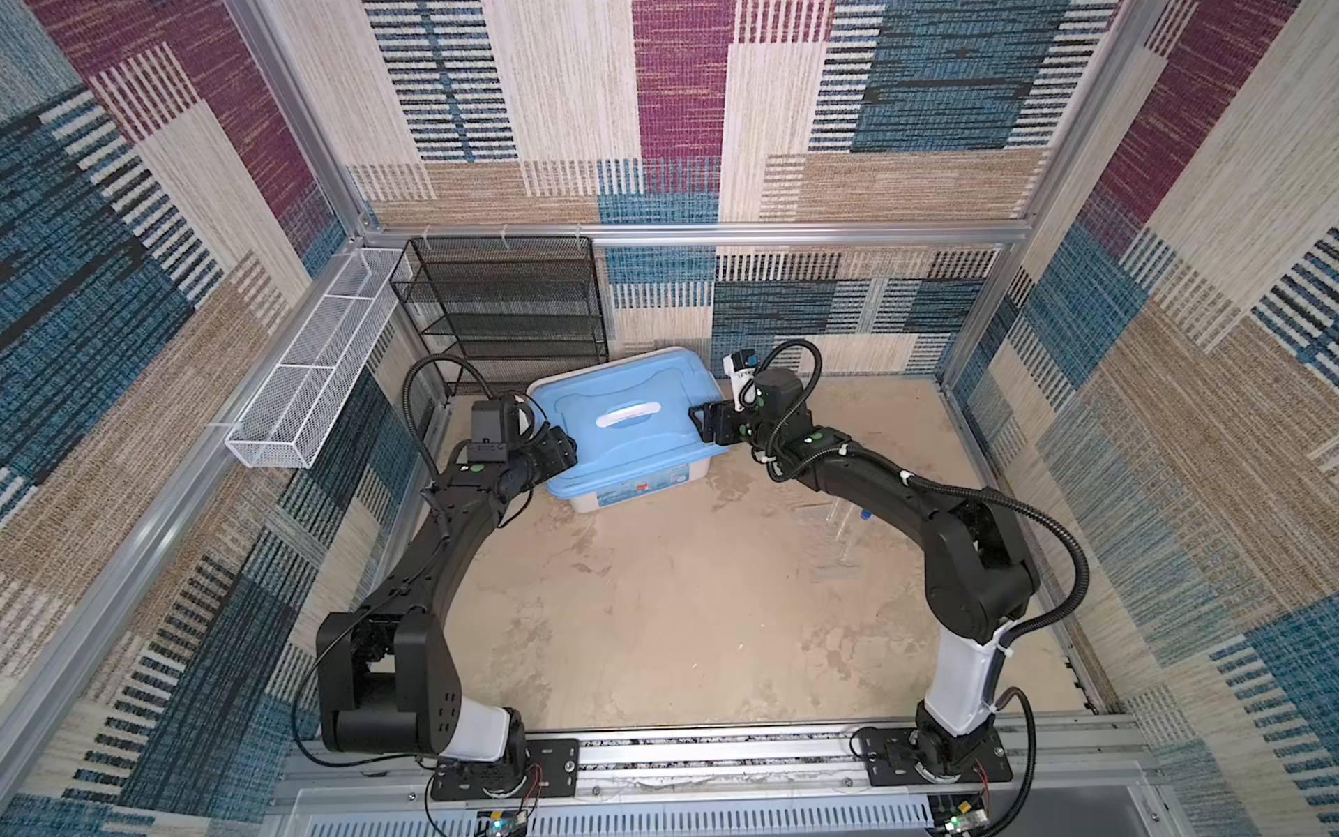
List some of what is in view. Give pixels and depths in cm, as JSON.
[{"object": "clear plastic tube rack", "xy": [830, 542], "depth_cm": 97.1}]
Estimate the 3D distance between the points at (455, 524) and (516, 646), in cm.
40.1
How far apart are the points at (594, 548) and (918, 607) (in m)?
0.570
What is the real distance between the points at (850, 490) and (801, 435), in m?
0.118
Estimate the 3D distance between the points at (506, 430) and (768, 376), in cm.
35.9
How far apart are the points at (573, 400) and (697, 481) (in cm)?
29.3
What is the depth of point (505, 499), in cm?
62.2
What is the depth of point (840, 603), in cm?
90.1
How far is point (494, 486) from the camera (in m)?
0.605
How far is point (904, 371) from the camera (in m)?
1.287
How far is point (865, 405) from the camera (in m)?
1.202
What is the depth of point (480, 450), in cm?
66.4
